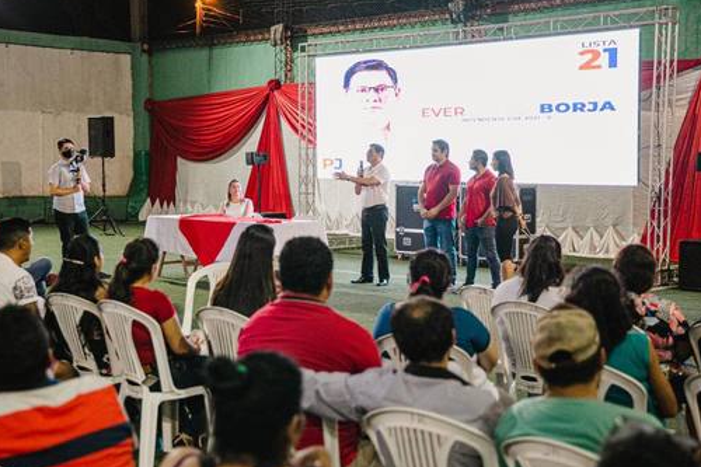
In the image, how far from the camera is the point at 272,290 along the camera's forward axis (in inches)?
153

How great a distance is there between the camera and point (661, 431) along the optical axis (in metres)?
1.45

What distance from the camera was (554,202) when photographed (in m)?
11.6

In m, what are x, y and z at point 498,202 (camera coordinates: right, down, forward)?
(1.33, -0.28, 8.02)

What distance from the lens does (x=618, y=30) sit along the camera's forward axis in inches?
360

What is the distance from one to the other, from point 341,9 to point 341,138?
9.91 feet

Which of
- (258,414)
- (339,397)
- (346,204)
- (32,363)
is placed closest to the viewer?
(258,414)

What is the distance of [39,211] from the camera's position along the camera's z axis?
1634 cm

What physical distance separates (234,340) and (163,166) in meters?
13.9

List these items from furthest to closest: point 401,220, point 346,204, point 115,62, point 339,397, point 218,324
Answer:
1. point 115,62
2. point 346,204
3. point 401,220
4. point 218,324
5. point 339,397

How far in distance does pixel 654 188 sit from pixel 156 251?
6432mm

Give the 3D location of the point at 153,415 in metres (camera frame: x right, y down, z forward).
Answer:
(-0.83, 0.77, 3.69)

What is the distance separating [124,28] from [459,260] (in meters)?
9.66

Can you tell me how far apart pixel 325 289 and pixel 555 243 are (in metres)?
1.70

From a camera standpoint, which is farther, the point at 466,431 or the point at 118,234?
the point at 118,234

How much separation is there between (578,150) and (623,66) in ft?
3.48

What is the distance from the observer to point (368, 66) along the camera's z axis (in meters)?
11.4

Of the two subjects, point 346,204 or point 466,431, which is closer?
point 466,431

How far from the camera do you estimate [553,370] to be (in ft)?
7.03

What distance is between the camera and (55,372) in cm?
354

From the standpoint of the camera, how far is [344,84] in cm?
1173

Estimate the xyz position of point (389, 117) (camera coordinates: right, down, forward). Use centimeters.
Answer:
(49, -149, 1137)
